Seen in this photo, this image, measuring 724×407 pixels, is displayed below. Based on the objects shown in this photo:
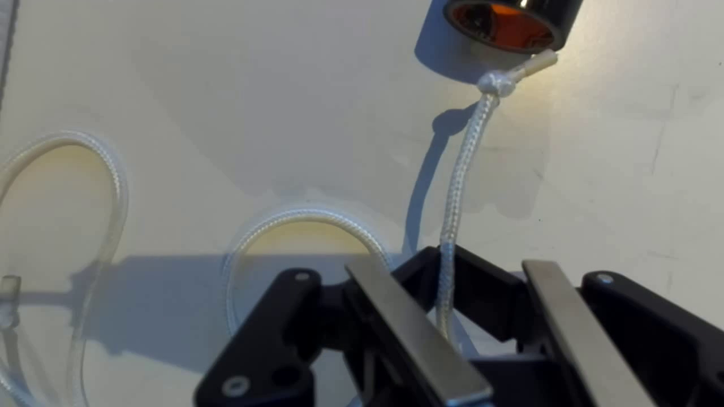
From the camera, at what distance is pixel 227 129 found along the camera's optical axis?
189 mm

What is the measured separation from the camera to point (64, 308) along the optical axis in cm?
20.6

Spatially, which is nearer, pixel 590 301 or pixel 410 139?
pixel 590 301

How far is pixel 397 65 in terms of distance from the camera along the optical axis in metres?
0.18

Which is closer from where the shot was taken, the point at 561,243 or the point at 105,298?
the point at 561,243

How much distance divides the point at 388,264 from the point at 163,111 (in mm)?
125

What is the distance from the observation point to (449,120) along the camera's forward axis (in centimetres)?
17.9

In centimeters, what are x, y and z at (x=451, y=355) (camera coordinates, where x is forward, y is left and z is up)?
(8.2, -1.7, -3.0)

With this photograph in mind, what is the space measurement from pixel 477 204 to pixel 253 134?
0.344 ft

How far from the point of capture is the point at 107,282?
0.20 m

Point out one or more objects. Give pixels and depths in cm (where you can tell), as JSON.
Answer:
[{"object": "knot", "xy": [496, 84], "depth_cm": 15.6}, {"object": "lace", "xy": [460, 181]}]

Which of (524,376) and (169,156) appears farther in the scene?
(169,156)

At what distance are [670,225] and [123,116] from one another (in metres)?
0.25

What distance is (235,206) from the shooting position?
193mm

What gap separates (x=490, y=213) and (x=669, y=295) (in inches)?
3.28

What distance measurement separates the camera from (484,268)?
0.13m

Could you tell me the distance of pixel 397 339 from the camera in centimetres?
8.8

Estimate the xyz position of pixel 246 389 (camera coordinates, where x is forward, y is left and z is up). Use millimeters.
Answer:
(77, 22, -34)
